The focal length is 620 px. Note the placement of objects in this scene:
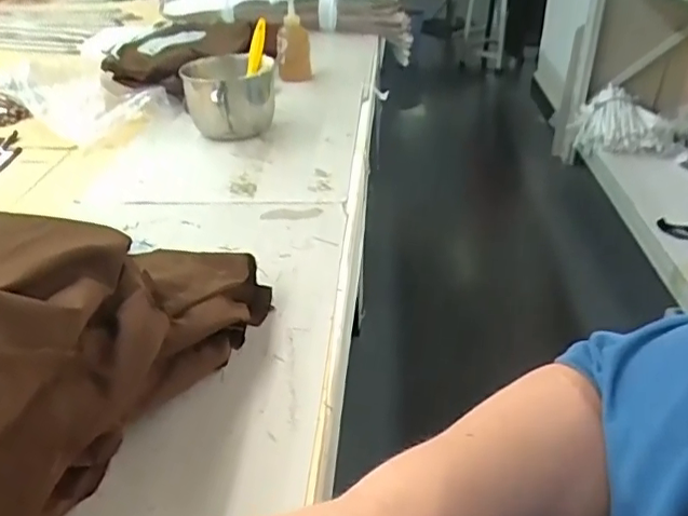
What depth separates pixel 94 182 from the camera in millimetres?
839

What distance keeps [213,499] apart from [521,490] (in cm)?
23.2

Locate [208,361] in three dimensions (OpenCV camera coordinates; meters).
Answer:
(-0.115, 0.088, 0.525)

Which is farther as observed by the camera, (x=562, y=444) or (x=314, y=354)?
(x=314, y=354)

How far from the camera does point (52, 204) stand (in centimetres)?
81.2

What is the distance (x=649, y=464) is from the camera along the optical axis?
281mm

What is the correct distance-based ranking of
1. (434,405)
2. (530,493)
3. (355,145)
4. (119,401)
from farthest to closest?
(434,405) → (355,145) → (119,401) → (530,493)

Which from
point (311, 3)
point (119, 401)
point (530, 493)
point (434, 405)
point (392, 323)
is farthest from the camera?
point (434, 405)

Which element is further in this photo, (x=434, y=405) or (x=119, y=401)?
(x=434, y=405)

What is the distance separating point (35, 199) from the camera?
825 mm

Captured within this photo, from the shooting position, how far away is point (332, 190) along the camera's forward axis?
2.586 feet

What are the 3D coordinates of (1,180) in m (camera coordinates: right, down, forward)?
(-0.490, -0.110, 0.877)

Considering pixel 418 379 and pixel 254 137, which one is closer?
pixel 254 137

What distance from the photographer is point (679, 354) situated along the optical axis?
0.292m

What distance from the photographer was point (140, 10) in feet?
4.894

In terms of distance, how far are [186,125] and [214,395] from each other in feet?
1.895

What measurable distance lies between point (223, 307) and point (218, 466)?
143 mm

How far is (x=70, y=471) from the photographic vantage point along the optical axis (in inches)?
16.03

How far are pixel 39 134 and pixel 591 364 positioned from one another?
0.888 metres

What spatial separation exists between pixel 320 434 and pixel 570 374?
205 millimetres

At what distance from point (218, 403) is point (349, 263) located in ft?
0.795

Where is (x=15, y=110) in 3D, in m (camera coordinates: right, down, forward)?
(-0.549, -0.246, 1.027)

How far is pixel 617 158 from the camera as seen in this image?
246.8 centimetres
